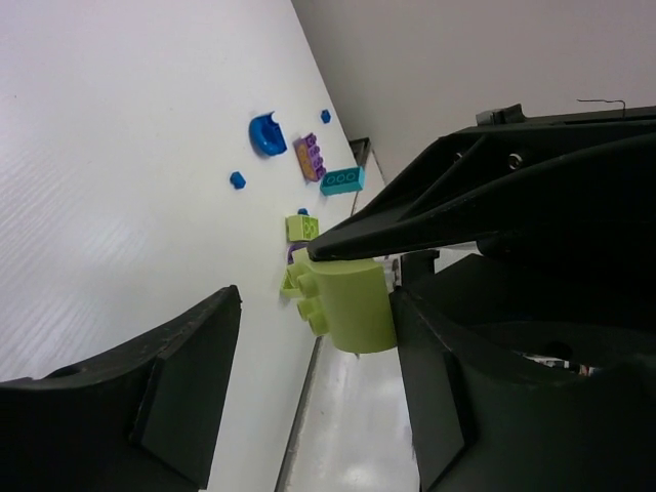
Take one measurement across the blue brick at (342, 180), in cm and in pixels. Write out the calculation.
Real size ~ 6.8 cm
Opposite edges: (320, 185), (364, 177)
Size in pixels = sqrt((364 - 320)**2 + (185 - 177)**2) = 45 px
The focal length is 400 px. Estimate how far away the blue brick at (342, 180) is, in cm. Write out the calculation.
Depth = focal length * real size / size in pixels = 400 * 6.8 / 45 = 60.4 cm
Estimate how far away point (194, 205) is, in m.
0.36
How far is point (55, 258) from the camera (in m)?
0.25
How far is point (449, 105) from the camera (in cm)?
71.9
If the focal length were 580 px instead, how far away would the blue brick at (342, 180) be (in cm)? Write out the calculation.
Depth = focal length * real size / size in pixels = 580 * 6.8 / 45 = 87.6 cm
